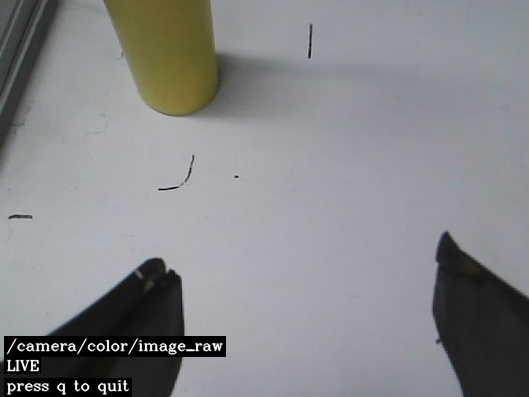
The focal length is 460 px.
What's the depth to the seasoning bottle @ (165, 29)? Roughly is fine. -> about 0.28 m
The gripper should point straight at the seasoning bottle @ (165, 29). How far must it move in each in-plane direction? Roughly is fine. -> left by 0.08 m, up by 0.05 m
